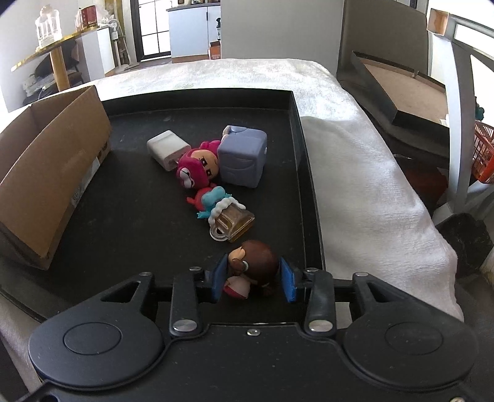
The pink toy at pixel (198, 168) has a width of 3.5 cm.
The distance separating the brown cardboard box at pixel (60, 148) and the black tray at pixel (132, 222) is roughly 10.1 cm.
